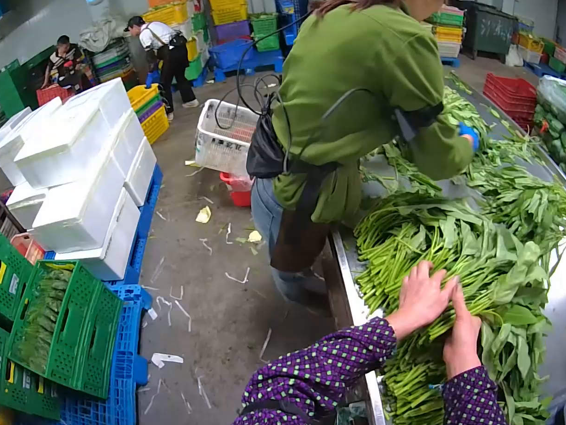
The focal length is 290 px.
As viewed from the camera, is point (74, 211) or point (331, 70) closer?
point (331, 70)

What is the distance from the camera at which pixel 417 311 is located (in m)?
0.397

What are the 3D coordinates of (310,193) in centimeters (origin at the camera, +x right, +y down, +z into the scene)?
(6.4, -4.4, 64.9)

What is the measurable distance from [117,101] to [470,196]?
7.049ft

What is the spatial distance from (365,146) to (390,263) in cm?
26.8

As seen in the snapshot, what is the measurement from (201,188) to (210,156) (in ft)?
1.849

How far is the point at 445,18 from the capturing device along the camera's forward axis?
11.742 feet

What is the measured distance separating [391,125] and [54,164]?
166.2cm

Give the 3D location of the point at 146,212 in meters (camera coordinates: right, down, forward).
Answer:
(-1.055, 0.004, 2.015)

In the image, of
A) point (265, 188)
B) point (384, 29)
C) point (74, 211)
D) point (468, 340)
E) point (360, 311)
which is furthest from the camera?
point (74, 211)

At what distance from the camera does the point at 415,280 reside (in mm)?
451

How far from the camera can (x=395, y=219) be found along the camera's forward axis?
0.713 m

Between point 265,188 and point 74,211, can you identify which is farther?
point 74,211

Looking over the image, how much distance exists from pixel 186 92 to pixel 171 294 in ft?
9.319

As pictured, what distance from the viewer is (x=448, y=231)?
1.742ft

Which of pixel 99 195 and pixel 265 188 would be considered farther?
pixel 99 195

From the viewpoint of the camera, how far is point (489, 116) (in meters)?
1.305

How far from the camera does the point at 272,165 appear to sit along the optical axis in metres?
0.662

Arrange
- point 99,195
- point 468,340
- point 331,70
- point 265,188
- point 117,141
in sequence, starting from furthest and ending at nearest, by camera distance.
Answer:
1. point 117,141
2. point 99,195
3. point 265,188
4. point 331,70
5. point 468,340

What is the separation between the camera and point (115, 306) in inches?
53.02

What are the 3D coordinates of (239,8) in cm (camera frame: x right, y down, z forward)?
(-77.5, -356.5, 400.0)

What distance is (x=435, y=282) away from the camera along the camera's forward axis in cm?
42.2

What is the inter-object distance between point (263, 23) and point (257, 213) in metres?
4.486
